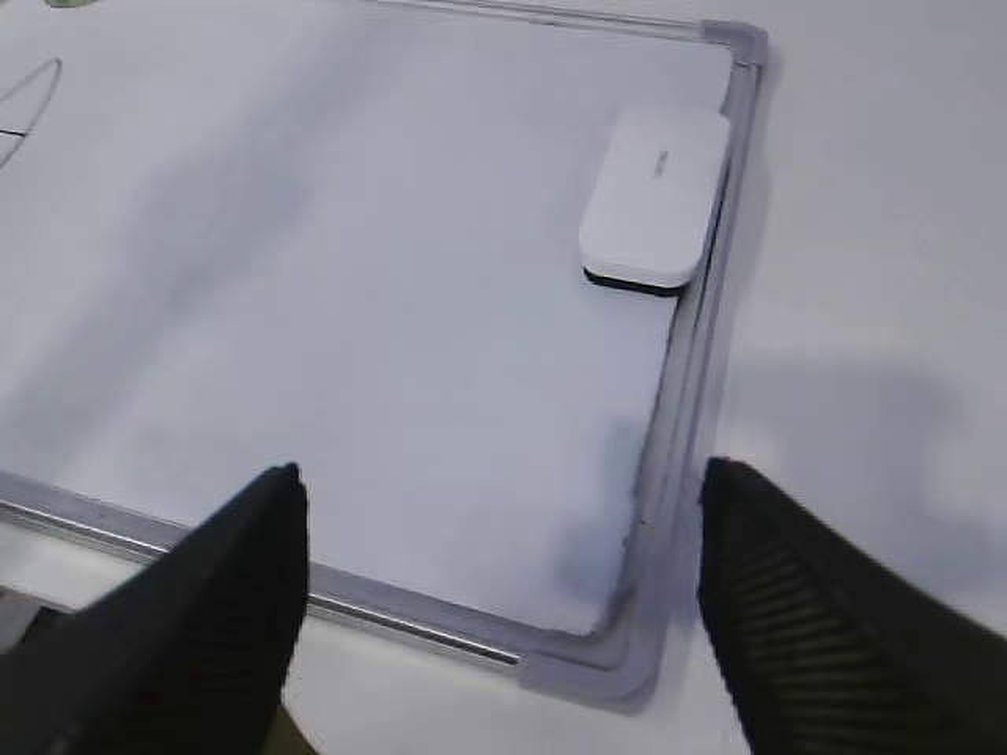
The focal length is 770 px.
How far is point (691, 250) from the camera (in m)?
0.381
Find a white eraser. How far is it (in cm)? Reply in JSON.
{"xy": [645, 227], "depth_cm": 39.1}
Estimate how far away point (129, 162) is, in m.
0.500
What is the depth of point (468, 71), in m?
0.539
